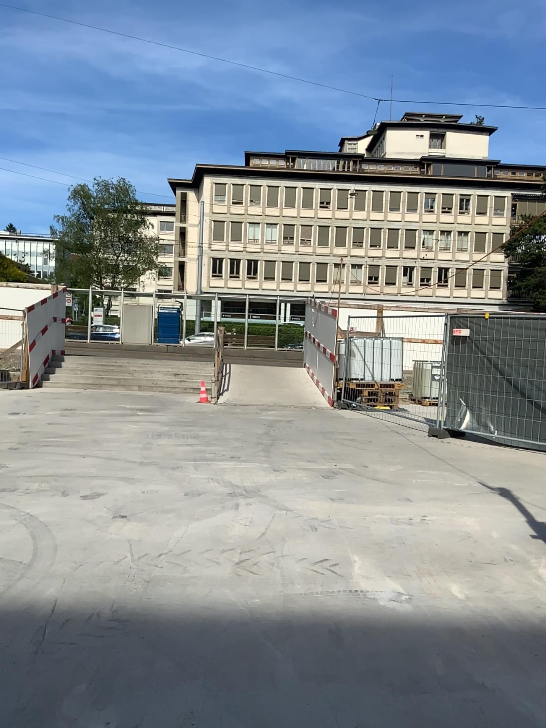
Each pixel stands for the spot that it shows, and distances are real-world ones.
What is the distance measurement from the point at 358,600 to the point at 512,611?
90 centimetres

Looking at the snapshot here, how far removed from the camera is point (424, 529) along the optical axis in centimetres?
500

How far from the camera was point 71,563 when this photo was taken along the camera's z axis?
3.98 meters

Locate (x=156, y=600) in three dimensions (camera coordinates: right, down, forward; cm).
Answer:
(-67, 142, 352)

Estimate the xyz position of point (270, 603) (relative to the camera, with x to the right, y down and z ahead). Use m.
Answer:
(-0.01, 1.45, 3.57)

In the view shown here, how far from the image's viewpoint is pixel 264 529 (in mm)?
4809

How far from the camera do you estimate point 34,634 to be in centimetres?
307

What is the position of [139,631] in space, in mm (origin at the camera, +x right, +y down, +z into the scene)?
(-691, 1435, 3160)

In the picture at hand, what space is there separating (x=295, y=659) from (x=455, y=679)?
76 centimetres

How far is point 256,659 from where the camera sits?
2980mm

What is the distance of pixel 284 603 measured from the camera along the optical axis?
3.58 m

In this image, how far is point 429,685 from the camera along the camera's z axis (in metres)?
2.83

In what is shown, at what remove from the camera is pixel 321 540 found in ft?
15.2

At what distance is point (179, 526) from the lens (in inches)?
189
